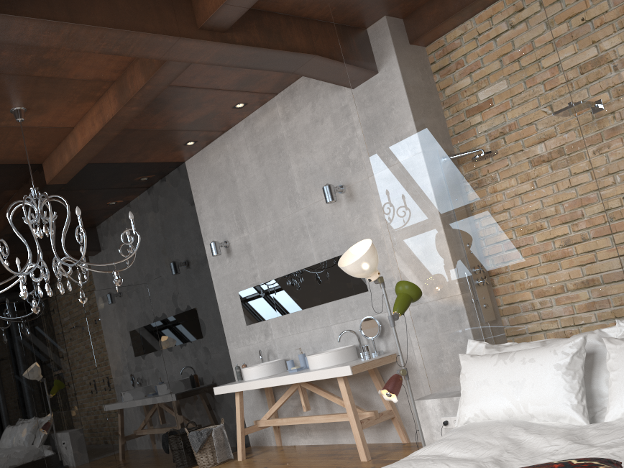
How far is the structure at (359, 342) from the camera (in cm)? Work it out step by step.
Edges: (337, 337), (363, 356)
True size ≈ 28.5 cm
Apparent size = sqrt((363 - 337)^2 + (356 - 337)^2) = 32 px
Focal length ≈ 640 px
Distance from the camera = focal length * true size / apparent size = 640 * 28.5 / 32 = 570.0 cm
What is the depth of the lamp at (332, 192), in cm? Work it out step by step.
Edges: (322, 190), (345, 190)
True size ≈ 19.6 cm
Apparent size = 345 - 322 = 23 px
Distance from the camera = focal length * true size / apparent size = 640 * 19.6 / 23 = 545.4 cm
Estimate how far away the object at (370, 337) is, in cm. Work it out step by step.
Edges: (376, 319), (373, 357)
True size ≈ 31.9 cm
Apparent size = sqrt((376 - 373)^2 + (357 - 319)^2) = 38 px
Distance from the camera = focal length * true size / apparent size = 640 * 31.9 / 38 = 537.3 cm
